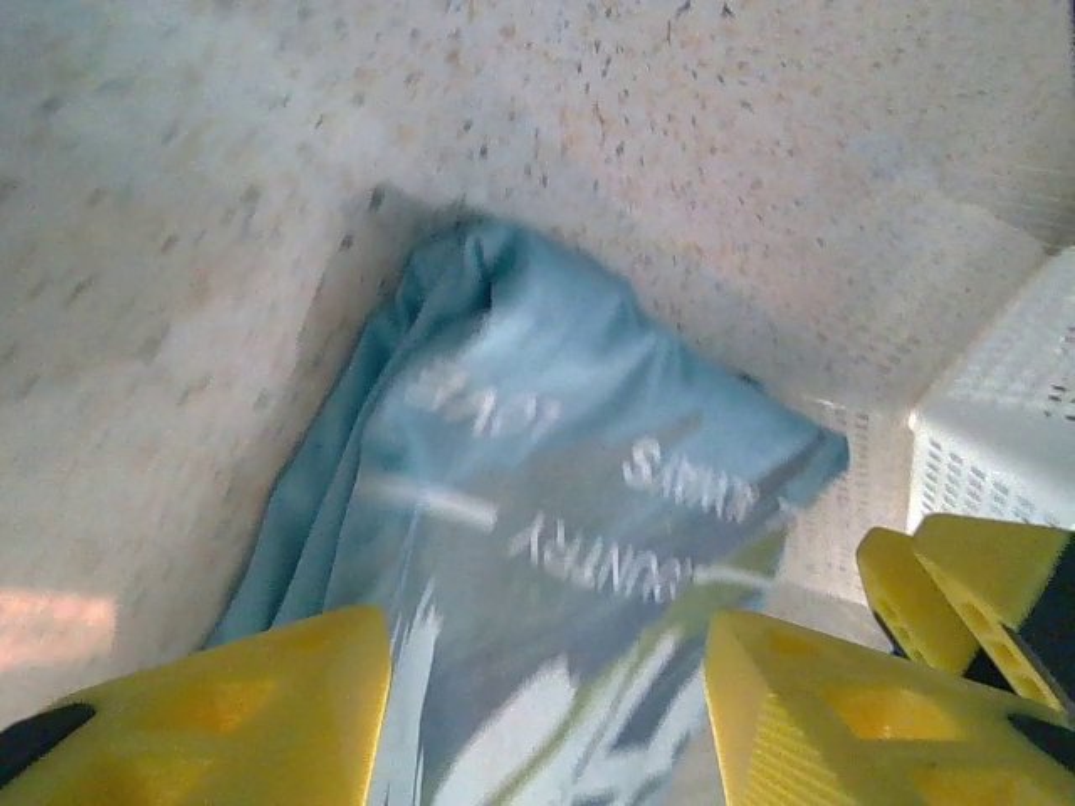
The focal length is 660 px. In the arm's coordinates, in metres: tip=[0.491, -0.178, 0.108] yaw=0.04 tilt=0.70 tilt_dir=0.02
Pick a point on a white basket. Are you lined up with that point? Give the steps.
White basket: at (995, 427)
Where the gripper would land if lowered vertically: (303, 412)
Gap right in the image ≈ 0.347 m
Gap up in the image ≈ -0.106 m
Image right, in the arm's axes = (cos(yaw), sin(yaw)) = (cos(0.04), sin(0.04)) = (0.999, 0.040)
Image up, in the arm's axes = (-sin(yaw), cos(yaw)) = (-0.040, 0.999)
Move = gap right × image right + gap up × image up = 0.347 × (0.999, 0.040) + (-0.106) × (-0.040, 0.999) = (0.351, -0.092) m
Target = tip + move = (0.491, -0.178) + (0.351, -0.092) = (0.842, -0.270) m
Length of the move = √(0.351² + (-0.092)²) = 0.363 m
Lined up (within 0.02 m)? 0.363 ≥ 0.02, so no
